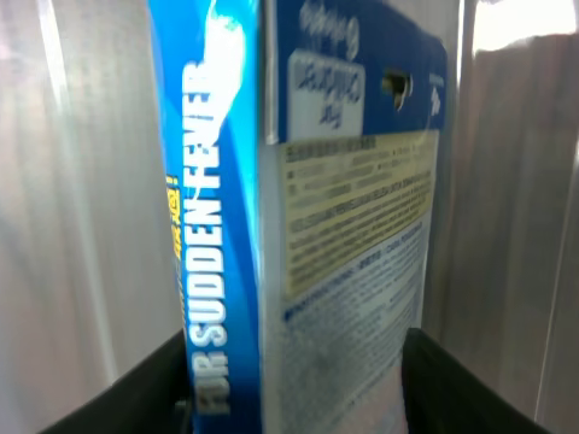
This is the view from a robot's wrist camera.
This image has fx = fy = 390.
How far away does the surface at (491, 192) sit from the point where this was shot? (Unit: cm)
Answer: It's roughly 16.4 cm from the lens.
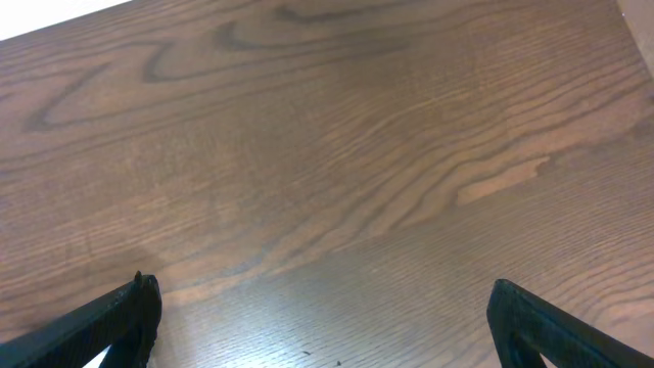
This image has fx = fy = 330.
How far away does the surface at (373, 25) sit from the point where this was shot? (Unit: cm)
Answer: It's roughly 38.7 cm from the lens.
